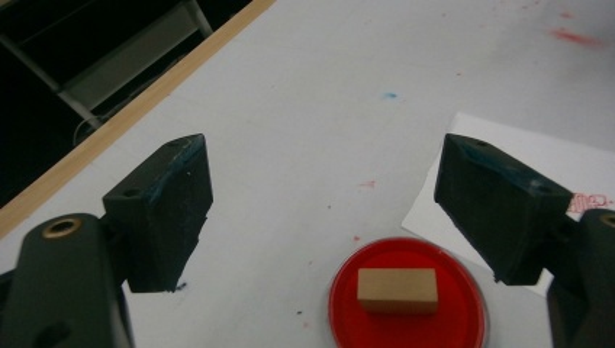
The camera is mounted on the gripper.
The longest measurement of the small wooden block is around 3.5 cm.
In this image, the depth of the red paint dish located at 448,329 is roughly 14.9 cm.
